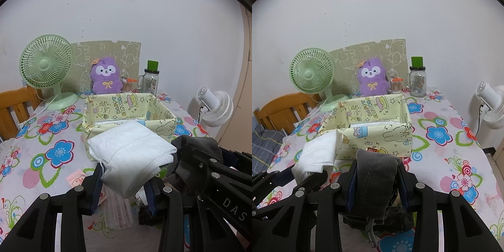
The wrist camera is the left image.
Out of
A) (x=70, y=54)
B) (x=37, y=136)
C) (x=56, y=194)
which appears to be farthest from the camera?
(x=70, y=54)

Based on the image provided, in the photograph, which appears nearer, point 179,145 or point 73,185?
point 179,145

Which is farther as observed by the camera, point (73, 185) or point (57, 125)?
point (57, 125)

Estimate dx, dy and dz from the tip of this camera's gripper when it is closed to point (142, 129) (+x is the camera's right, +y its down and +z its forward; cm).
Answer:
(2.3, -4.1, 0.8)

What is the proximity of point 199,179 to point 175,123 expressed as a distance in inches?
6.56

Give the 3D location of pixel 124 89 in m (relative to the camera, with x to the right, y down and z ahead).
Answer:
(-0.008, -0.186, 0.592)

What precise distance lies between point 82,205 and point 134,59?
0.662 meters

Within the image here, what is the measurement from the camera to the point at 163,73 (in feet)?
2.137

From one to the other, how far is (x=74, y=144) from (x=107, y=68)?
38.4 cm

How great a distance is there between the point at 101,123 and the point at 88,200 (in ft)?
0.970

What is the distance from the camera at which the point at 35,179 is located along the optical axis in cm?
19.2

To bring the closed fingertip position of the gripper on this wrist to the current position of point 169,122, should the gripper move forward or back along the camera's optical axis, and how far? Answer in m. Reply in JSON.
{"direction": "forward", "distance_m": 0.105}

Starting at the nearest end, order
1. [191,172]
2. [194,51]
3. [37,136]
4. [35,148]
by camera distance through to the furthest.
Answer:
[191,172]
[35,148]
[37,136]
[194,51]

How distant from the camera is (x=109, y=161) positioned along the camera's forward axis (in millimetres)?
103

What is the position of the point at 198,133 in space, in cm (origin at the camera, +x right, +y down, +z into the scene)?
(26.1, 2.0, 37.0)

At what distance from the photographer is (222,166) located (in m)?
0.068

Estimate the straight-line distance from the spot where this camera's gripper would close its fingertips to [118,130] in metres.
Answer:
0.042

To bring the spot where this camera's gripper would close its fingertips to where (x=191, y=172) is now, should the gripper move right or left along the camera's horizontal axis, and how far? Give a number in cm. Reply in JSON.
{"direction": "right", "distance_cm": 6.9}

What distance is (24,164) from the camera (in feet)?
0.710

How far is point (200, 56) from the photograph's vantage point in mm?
607

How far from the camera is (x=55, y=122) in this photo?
372 mm

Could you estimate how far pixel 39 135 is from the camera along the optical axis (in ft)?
1.019

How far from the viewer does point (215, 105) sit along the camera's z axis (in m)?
0.618

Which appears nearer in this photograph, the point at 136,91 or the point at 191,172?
the point at 191,172

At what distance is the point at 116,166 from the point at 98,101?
259mm

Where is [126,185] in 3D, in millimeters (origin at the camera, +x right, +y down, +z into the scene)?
(1, 48, 88)

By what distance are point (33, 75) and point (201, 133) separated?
2.103 feet
